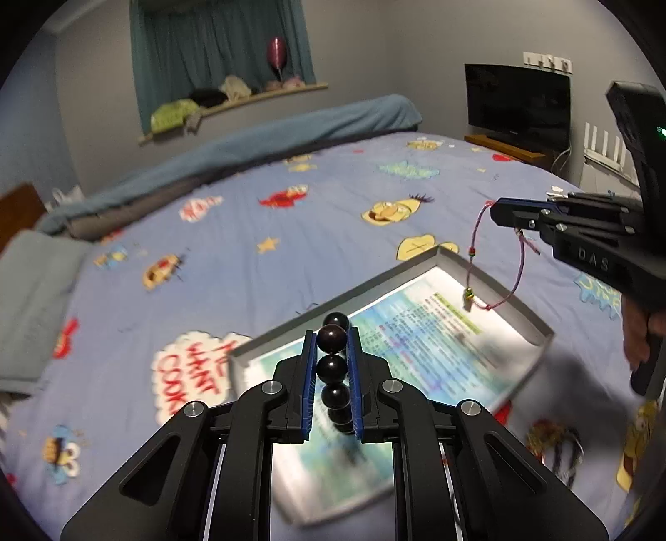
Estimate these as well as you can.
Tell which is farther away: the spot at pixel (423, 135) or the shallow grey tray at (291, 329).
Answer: I'd go with the spot at pixel (423, 135).
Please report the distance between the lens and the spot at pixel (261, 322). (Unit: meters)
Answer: 0.319 m or so.
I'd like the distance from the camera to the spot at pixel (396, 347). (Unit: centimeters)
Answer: 25.8 cm, roughly.
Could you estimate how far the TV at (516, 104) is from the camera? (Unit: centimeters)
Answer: Depth: 90.8 cm.
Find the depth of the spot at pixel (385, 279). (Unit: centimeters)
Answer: Depth: 30.2 cm.
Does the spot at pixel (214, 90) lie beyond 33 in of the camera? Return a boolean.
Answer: True
